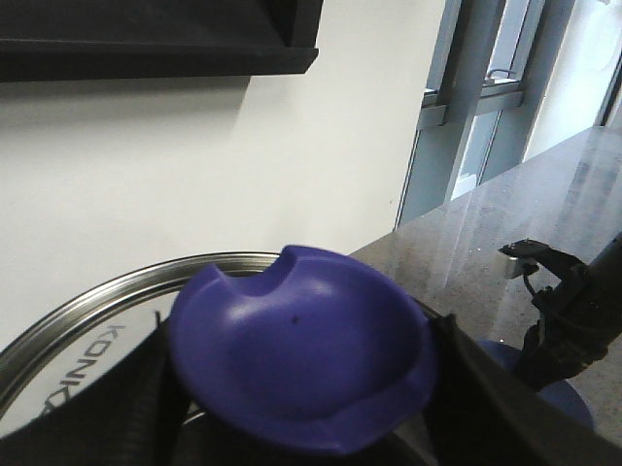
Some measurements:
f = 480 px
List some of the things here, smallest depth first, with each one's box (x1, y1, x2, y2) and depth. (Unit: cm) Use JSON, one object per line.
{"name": "round electric cooker", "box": [0, 252, 278, 437], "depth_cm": 14.9}
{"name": "black cabinet", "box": [0, 0, 322, 82], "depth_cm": 25.8}

